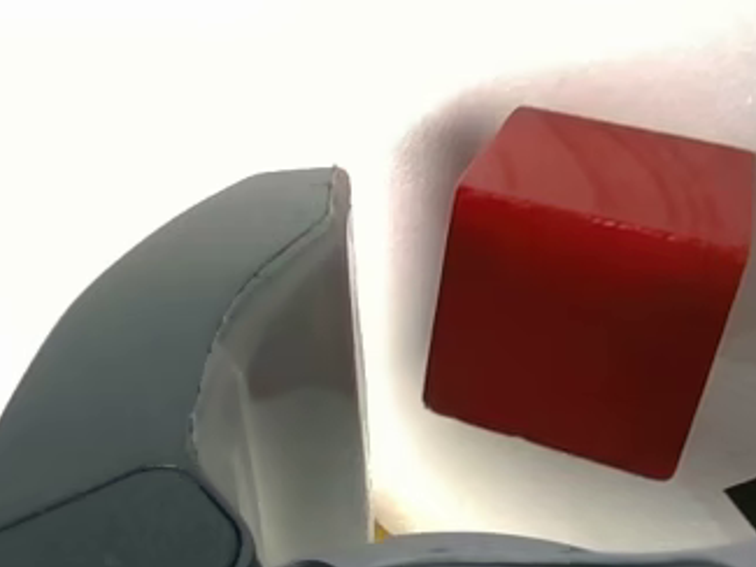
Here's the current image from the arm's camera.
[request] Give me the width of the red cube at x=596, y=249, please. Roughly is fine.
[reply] Somewhere near 4 centimetres.
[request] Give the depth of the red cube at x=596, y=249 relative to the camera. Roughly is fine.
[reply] About 12 centimetres from the camera.
